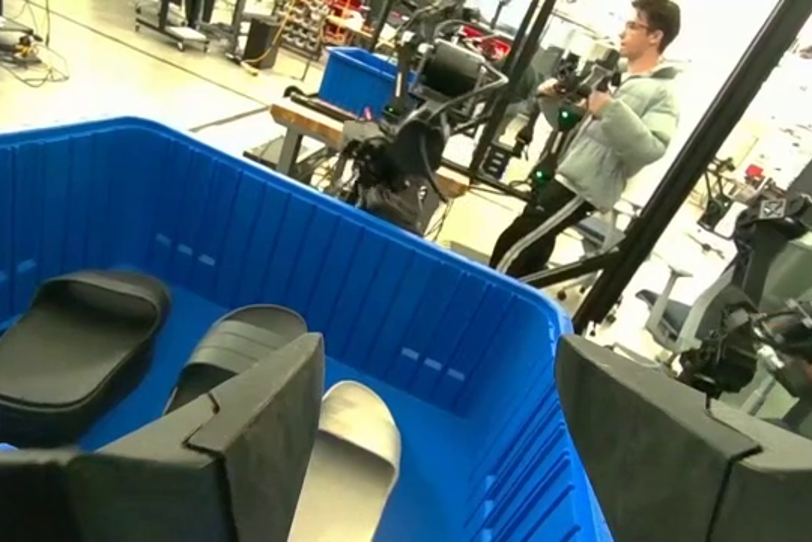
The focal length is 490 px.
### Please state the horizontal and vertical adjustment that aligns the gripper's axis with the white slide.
6.2 centimeters left, 27.7 centimeters down.

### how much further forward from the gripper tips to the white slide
28.8 centimeters.

